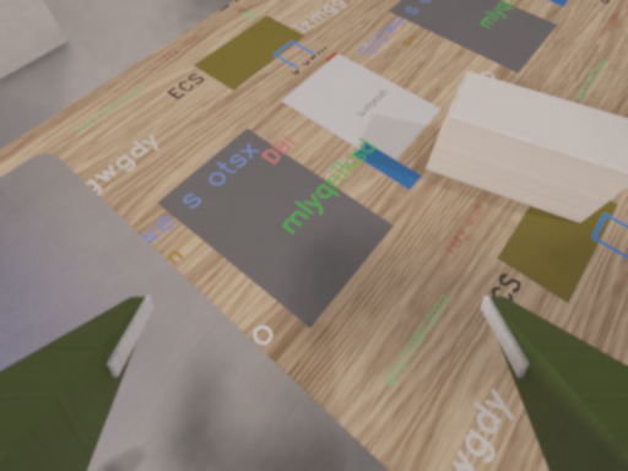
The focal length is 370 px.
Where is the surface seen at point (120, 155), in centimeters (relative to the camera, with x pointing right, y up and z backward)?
(-10.4, 4.3, -20.1)

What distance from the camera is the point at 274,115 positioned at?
0.710 ft

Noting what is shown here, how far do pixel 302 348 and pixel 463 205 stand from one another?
0.353ft

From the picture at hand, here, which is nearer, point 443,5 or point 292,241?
point 292,241

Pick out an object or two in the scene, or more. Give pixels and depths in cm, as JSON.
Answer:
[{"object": "block", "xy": [532, 147], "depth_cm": 16.2}]

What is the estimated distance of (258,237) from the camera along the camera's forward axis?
18.0cm

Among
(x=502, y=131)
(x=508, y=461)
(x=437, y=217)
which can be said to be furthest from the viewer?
(x=437, y=217)

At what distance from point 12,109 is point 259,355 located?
1668 millimetres

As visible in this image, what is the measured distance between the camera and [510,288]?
170 millimetres

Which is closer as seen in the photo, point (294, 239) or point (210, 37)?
point (294, 239)

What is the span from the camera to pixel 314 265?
17.3 cm

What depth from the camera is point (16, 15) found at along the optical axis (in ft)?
4.386

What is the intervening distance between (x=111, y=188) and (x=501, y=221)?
198mm

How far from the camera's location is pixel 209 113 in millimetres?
216

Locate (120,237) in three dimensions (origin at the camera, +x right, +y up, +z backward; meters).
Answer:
(-0.092, -0.001, -0.178)

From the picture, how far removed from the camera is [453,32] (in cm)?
25.5

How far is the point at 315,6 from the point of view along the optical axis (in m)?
0.266

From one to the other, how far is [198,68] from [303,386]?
19.8 cm
